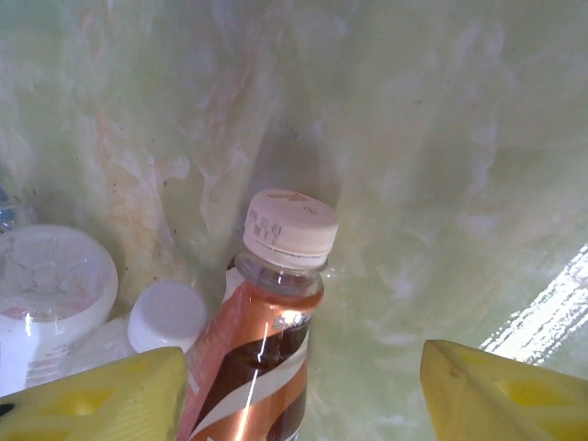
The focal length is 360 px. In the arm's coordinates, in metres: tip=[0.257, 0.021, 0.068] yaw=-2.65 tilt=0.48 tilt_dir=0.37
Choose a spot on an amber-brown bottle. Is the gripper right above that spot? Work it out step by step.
Amber-brown bottle: at (265, 340)
Spot straight below the gripper: (368, 265)
Error right in the picture ≈ -0.024 m
Error up in the picture ≈ -0.015 m
Picture right, in the arm's axes = (cos(yaw), sin(yaw)) = (cos(-2.65), sin(-2.65)) = (-0.882, -0.472)
Picture up, in the arm's axes = (-sin(yaw), cos(yaw)) = (0.472, -0.882)
Move = error right × picture right + error up × picture up = -0.024 × (-0.882, -0.472) + (-0.015) × (0.472, -0.882) = (0.014, 0.025) m
Target = tip + move = (0.257, 0.021) + (0.014, 0.025) = (0.271, 0.046) m
Distance to move = √(0.014² + 0.025²) = 0.029 m
Lined up (within 0.02 m)? 0.029 ≥ 0.02, so no
